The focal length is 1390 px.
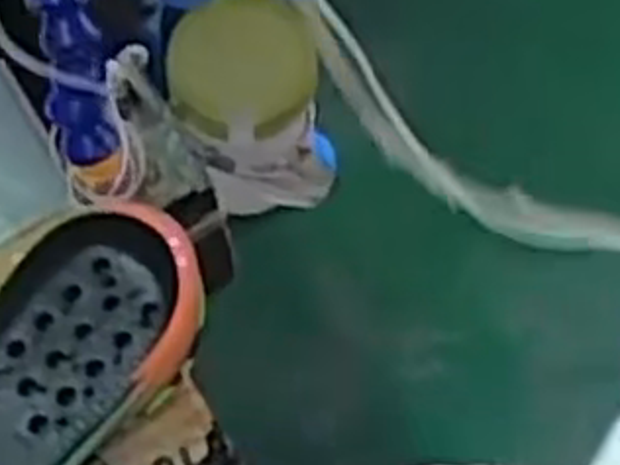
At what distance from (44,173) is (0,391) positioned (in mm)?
116

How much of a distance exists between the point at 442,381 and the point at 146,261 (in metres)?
0.869

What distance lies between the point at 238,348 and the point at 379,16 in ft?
1.723

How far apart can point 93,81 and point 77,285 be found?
0.088m

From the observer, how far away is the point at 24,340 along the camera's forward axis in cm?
59.5

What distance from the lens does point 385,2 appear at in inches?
68.38

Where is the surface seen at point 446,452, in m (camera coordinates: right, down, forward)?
(0.144, 0.232, 1.462)

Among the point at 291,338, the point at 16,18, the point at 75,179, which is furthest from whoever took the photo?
the point at 291,338

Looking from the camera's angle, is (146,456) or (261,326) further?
(261,326)

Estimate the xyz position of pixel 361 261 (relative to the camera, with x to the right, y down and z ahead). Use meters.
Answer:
(0.051, 0.029, 1.372)

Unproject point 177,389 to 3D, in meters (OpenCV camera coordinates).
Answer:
(-0.058, 0.069, 0.605)

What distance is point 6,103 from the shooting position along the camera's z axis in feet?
2.165

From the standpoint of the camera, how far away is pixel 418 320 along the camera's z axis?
1403 mm

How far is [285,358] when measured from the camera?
1.426 metres

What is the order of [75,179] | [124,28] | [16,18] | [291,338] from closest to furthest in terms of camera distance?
1. [16,18]
2. [75,179]
3. [124,28]
4. [291,338]

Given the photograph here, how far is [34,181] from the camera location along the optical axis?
65.2cm

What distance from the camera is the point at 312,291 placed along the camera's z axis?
4.551ft

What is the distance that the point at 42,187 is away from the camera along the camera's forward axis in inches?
25.63

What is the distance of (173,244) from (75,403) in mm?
80

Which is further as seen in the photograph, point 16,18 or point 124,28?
point 124,28

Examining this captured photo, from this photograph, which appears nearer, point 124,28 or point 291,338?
point 124,28

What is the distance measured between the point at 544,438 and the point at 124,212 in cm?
95.2

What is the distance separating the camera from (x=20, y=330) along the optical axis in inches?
23.50
